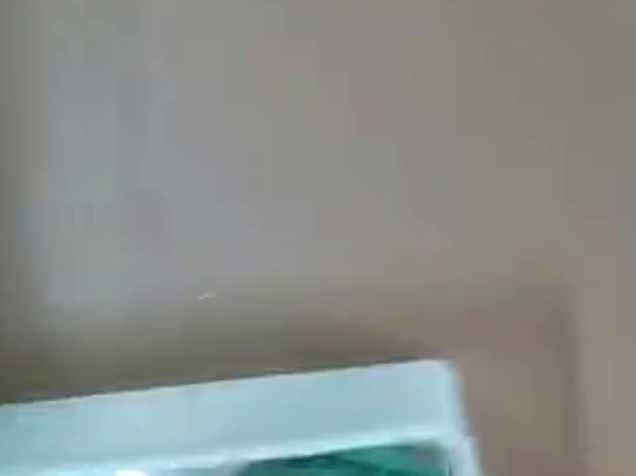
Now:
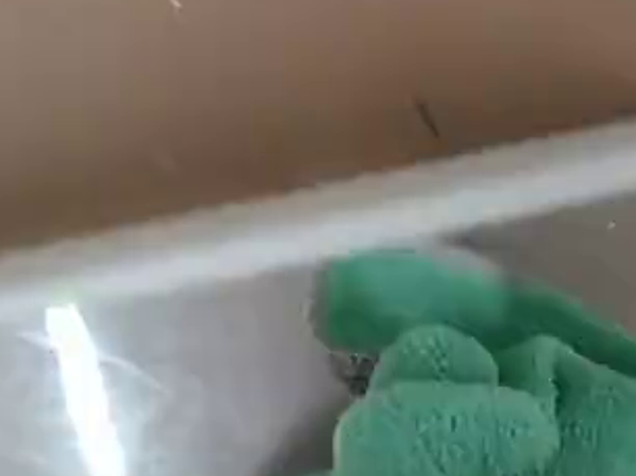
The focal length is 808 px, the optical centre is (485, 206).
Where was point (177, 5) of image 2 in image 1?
[207, 291]
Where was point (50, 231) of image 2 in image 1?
[144, 376]
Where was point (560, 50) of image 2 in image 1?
[373, 323]
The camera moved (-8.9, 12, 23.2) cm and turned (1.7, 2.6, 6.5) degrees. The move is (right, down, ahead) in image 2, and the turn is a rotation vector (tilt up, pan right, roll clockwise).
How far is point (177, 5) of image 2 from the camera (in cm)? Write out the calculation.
Same point in image 1: (207, 291)
Lens distortion: small
Corrected for the turn = (207, 291) rotated by (-1.7, -2.6, -6.5) degrees = (177, 351)
Shift in y = 351 - 5 = 346 px
Pixels from centre = 351 - 206 = 145 px
Depth = (focal length * move down - pixels from centre * move ahead) / shift = (808 * 12 - 145 * 23.2) / 346 = (9696 - 3364) / 346 = 6332 / 346 = 18.3 cm
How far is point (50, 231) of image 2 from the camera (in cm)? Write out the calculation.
Same point in image 1: (144, 376)
Lens distortion: small
Corrected for the turn = (144, 376) rotated by (-1.7, -2.6, -6.5) degrees = (121, 446)
Shift in y = 446 - 231 = 215 px
Pixels from centre = 446 - 206 = 240 px
Depth = (focal length * move down - pixels from centre * move ahead) / shift = (808 * 12 - 240 * 23.2) / 215 = (9696 - 5568) / 215 = 4128 / 215 = 19.2 cm
